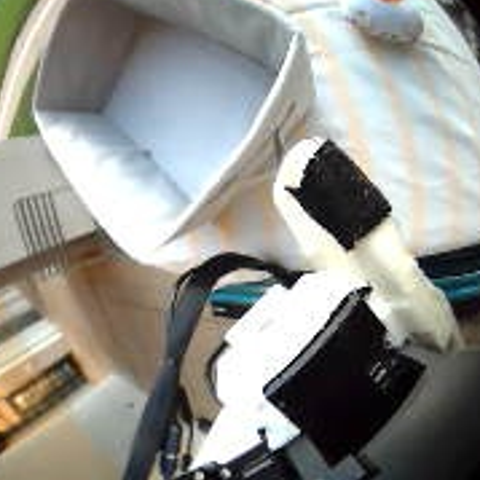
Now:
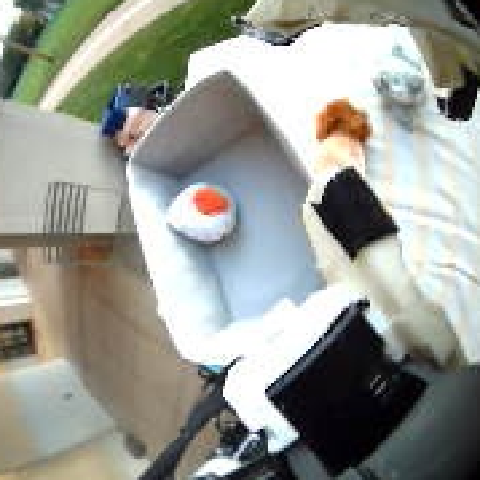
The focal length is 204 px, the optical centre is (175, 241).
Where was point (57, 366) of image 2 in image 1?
[110, 382]
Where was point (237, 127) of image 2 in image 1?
[122, 37]
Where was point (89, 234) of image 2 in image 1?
[73, 239]
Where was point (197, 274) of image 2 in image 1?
[138, 179]
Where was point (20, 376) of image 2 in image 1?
[79, 408]
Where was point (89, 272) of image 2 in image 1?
[94, 278]
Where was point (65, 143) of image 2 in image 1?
[15, 164]
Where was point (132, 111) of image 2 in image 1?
hidden
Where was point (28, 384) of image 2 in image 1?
[89, 411]
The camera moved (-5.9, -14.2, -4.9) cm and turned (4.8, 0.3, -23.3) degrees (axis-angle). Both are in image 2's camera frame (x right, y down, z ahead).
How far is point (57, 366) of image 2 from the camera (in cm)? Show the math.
Match in image 1: (110, 382)
Lens distortion: too large to triangulate
Estimated depth ≈ 328.9 cm
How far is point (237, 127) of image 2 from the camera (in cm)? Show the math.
Match in image 1: (122, 37)
Lens distortion: too large to triangulate
Estimated depth ≈ 32.9 cm
